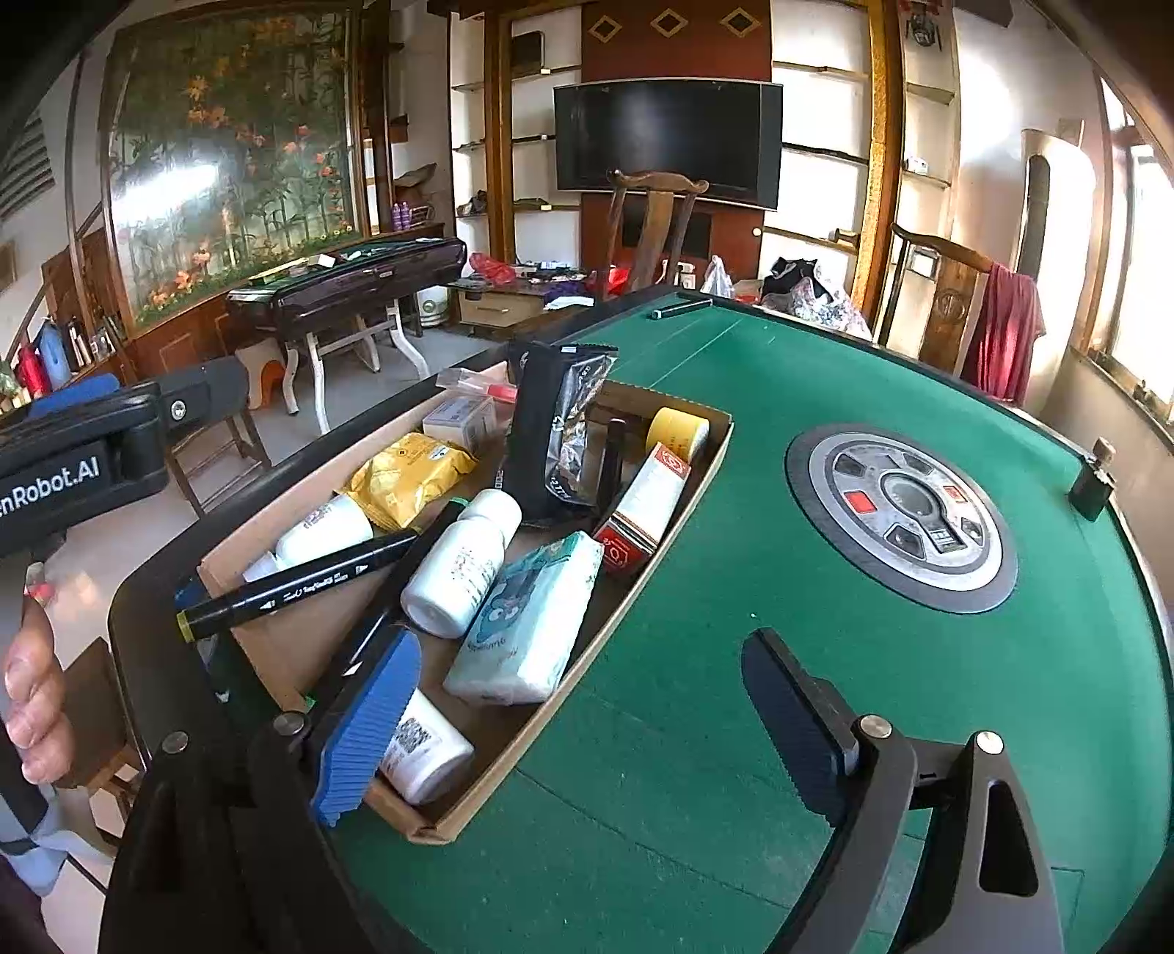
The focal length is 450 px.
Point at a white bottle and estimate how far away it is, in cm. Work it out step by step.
Location: (461, 564)
Endpoints: (436, 543), (494, 579)
Span in the image = √((494 - 436)² + (579 - 543)²) = 68 px
True span ≈ 3.2 cm
Depth = focal length · true span / span in the image = 450 · 3.2 / 68 = 21.2 cm
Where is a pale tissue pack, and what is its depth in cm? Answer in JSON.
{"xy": [524, 624], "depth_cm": 16.7}
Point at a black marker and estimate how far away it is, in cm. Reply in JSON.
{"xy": [293, 583], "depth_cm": 18.1}
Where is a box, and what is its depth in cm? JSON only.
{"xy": [484, 789], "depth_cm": 13.5}
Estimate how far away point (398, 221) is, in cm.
261.6
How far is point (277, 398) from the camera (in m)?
2.15
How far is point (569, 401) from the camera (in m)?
0.26
